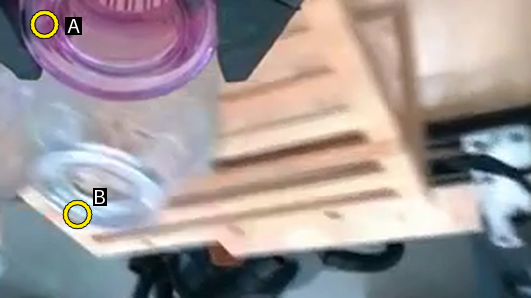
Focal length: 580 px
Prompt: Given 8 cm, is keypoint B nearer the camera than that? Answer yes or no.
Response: no

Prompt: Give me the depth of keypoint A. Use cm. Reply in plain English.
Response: The distance from the camera to keypoint A is 8.0 cm.

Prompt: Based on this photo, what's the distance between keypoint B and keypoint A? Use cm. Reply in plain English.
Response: Between keypoint B and keypoint A, the distance is 13.3 cm.

